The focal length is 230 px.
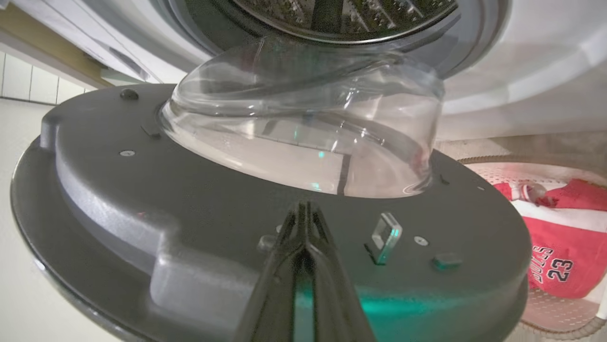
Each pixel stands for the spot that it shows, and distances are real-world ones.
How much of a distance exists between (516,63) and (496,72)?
0.097 ft

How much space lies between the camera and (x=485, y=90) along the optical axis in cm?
32.2

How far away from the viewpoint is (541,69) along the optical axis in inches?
9.76

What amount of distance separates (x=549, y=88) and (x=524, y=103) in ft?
0.193

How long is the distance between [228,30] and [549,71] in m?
0.387

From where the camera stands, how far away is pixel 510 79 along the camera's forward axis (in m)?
0.286

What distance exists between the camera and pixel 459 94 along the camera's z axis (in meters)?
0.353

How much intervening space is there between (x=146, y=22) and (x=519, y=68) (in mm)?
422

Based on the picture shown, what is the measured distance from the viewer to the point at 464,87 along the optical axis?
335 millimetres

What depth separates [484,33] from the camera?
0.714ft

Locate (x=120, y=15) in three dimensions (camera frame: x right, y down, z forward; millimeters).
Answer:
(-180, -156, 219)

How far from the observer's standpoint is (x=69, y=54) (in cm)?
37.2

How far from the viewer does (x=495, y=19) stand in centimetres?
19.4

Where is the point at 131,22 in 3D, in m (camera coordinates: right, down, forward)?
(-0.178, -0.156, 0.232)

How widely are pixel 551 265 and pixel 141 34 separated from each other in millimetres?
610

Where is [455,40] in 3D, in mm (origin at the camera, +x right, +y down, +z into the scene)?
(177, -153, 261)

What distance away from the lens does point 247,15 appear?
32.8 cm

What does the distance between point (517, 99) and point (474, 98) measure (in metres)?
0.053

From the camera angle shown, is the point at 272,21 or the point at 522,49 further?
the point at 272,21

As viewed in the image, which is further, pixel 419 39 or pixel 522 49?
pixel 419 39
